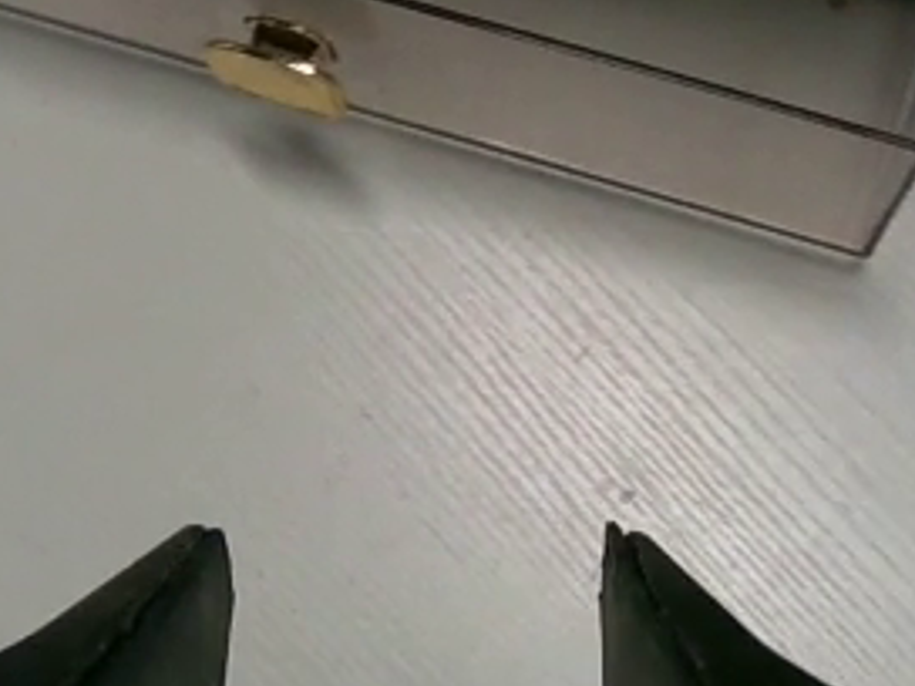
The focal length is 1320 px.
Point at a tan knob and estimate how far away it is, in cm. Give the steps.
Position in the image: (284, 65)
Endpoints: (212, 41), (334, 78)
Span in pixels = sqrt((334 - 212)^2 + (78 - 41)^2) = 127 px
Actual span ≈ 3.4 cm
Depth = focal length * actual span / span in pixels = 1320 * 3.4 / 127 = 35.3 cm
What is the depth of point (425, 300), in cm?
37.3
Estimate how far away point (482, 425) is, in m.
0.364
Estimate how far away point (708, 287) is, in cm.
36.7
